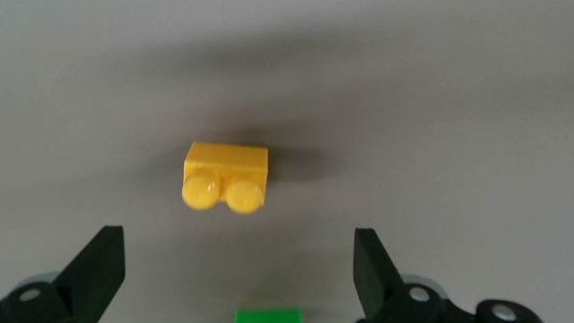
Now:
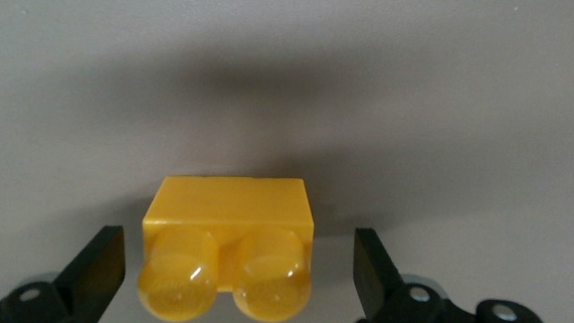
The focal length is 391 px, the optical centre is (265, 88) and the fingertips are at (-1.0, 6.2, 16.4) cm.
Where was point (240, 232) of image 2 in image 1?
[231, 171]
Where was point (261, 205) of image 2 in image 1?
[243, 159]
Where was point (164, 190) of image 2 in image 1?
[193, 148]
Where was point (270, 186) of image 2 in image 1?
[249, 150]
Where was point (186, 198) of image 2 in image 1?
[204, 153]
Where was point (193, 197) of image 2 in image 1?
[208, 153]
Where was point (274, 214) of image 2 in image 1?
[249, 164]
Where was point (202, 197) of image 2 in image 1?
[213, 153]
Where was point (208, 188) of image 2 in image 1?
[216, 149]
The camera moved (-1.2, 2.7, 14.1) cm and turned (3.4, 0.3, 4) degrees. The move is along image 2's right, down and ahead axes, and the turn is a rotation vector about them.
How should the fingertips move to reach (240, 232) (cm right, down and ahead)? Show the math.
In image 1: (231, 171)
Lens distortion: small
Corrected for the turn = (231, 171) rotated by (-3.4, -0.3, -4) degrees = (235, 198)
Parallax in y = 198 - 232 = -34 px
Pixels from centre = 198 - 88 = 110 px
Depth = (focal length · move down - pixels from centre · move ahead) / parallax = (391 · 2.7 - 110 · 14.1) / (-34) = (1055.7 - 1551) / (-34) = -495.3 / (-34) = 14.6 cm
Right of the camera = (x - centre x) · depth / focal length = (240 - 265) · 14.6 / 391 = -0.9 cm
Down from the camera = (y - centre y) · depth / focal length = (232 - 88) · 14.6 / 391 = 5.4 cm
From the fingertips = (right, down, depth) - fingertips = (-0.9, 5.4, 14.6) - (-1.0, 6.2, 16.4) = (0.1, -0.8, -1.8) cm
If I closed now, would that point be between the fingertips? maybe
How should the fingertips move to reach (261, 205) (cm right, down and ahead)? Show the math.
In image 1: (243, 159)
Lens distortion: small
Corrected for the turn = (243, 159) rotated by (-3.4, -0.3, -4) degrees = (247, 185)
Parallax in y = 185 - 205 = -20 px
Pixels from centre = 185 - 88 = 97 px
Depth = (focal length · move down - pixels from centre · move ahead) / parallax = (391 · 2.7 - 97 · 14.1) / (-20) = (1055.7 - 1367.7) / (-20) = -312 / (-20) = 15.6 cm
Right of the camera = (x - centre x) · depth / focal length = (261 - 265) · 15.6 / 391 = -0.2 cm
Down from the camera = (y - centre y) · depth / focal length = (205 - 88) · 15.6 / 391 = 4.7 cm
From the fingertips = (right, down, depth) - fingertips = (-0.2, 4.7, 15.6) - (-1.0, 6.2, 16.4) = (0.8, -1.5, -0.8) cm
If I closed now, would that point be between the fingertips? maybe
